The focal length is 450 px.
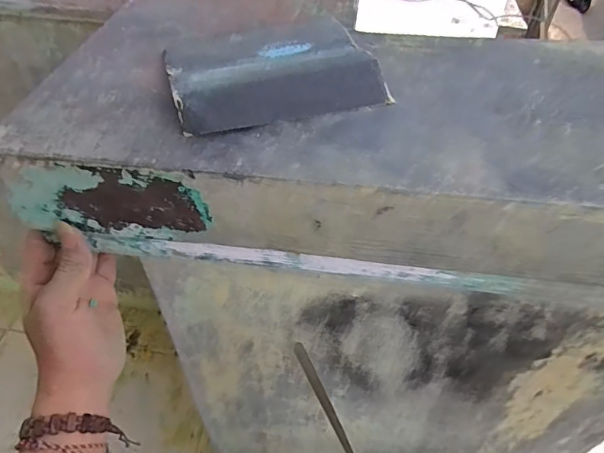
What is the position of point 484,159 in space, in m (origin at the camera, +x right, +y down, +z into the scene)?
(0.112, -0.041, 0.278)

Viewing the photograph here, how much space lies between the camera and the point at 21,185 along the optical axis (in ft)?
0.98

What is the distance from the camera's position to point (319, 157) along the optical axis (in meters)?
0.28

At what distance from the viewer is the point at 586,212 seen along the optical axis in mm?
253

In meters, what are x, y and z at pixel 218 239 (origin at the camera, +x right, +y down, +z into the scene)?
(-0.057, 0.009, 0.312)

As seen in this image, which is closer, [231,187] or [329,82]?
[231,187]

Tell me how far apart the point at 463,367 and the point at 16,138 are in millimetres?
448

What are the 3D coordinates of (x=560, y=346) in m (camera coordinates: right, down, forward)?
(0.243, 0.113, 0.426)

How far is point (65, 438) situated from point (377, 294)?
26.0cm

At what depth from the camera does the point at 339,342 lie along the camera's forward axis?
472 mm

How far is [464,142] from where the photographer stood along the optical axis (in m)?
0.29

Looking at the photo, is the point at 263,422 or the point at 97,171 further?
the point at 263,422

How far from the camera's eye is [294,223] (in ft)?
0.95

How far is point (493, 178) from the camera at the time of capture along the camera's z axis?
0.27m

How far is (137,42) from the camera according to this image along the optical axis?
14.90 inches

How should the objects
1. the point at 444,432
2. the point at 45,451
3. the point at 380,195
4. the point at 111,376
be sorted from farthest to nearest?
1. the point at 444,432
2. the point at 111,376
3. the point at 45,451
4. the point at 380,195

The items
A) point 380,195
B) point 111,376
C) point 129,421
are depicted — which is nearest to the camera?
point 380,195

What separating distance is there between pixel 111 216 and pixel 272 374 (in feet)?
1.02

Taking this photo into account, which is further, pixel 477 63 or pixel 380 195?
pixel 477 63

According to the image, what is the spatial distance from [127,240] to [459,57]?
29.6 centimetres

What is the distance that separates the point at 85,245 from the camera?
1.052ft

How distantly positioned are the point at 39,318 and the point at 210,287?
15.8 cm

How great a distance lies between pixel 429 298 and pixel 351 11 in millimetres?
277
